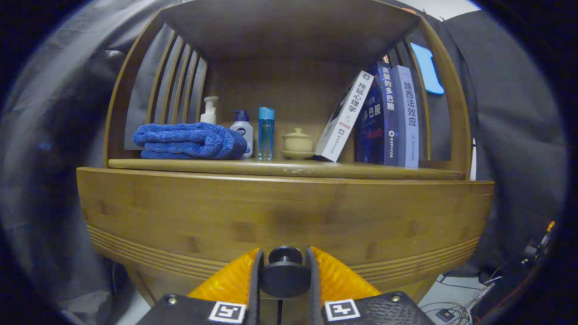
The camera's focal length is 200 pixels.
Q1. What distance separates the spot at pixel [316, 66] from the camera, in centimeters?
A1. Around 55 centimetres

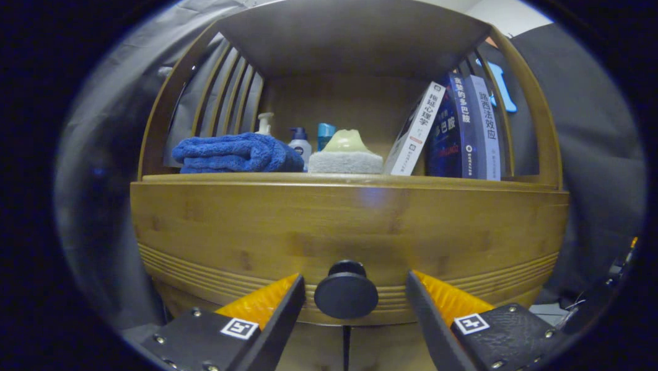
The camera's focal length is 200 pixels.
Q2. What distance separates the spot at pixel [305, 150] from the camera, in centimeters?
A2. Around 45 centimetres

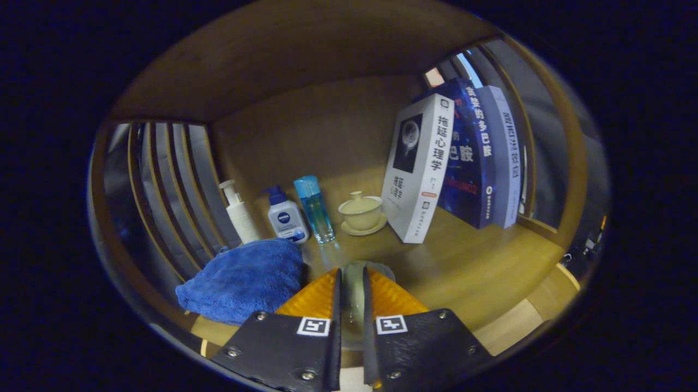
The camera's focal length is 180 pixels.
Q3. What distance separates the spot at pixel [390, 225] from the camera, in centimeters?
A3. Around 33 centimetres

